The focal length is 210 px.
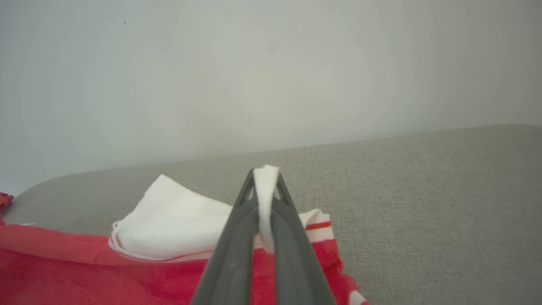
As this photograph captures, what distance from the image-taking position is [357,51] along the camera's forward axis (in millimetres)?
350

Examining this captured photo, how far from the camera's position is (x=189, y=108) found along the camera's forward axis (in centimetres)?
46.5

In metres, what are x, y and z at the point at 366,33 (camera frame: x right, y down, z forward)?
(0.156, -0.221, 0.333)

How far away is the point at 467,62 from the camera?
0.327 metres

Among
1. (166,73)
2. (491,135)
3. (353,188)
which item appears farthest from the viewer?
(166,73)

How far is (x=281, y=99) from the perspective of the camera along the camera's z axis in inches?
16.49

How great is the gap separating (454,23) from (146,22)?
0.527 meters

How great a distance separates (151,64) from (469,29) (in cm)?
57.0

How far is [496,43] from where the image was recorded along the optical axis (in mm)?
305

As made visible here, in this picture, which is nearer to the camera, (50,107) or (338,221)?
(338,221)

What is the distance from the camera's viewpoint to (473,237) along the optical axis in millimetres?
151

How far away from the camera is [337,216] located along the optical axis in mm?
195

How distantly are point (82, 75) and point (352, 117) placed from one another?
615mm

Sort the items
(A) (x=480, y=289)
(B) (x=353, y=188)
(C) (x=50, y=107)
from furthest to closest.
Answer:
(C) (x=50, y=107), (B) (x=353, y=188), (A) (x=480, y=289)

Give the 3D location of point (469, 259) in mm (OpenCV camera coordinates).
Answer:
(140, 65, 139)

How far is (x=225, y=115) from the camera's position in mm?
461

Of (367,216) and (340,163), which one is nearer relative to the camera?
(367,216)

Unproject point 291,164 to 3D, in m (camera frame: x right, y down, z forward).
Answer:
(0.029, -0.005, 0.291)

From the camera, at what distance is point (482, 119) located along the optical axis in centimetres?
37.0

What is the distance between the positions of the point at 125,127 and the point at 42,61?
0.773 feet

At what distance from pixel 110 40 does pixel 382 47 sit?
52.5cm

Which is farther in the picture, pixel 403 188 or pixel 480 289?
pixel 403 188

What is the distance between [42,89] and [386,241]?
809mm
